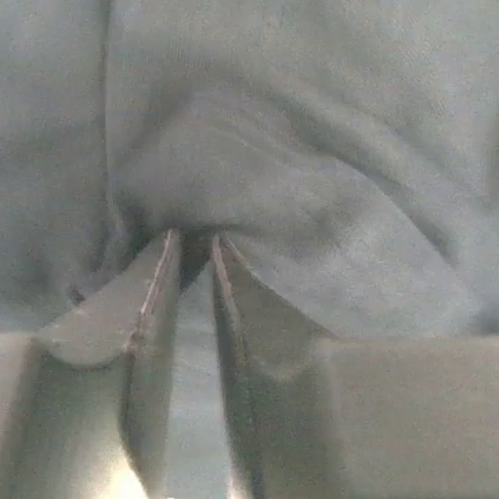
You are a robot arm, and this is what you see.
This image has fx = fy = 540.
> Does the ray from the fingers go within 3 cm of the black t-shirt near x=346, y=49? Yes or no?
No
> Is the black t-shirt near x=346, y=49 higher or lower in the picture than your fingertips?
In the picture, the black t-shirt near x=346, y=49 appears higher than the fingertips.
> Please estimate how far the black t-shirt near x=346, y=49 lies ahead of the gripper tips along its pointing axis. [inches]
In the gripper's forward direction, the gap from the tips to the black t-shirt near x=346, y=49 measures 0.5 in.
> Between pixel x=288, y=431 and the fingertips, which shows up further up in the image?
In the image, the fingertips appear further up.
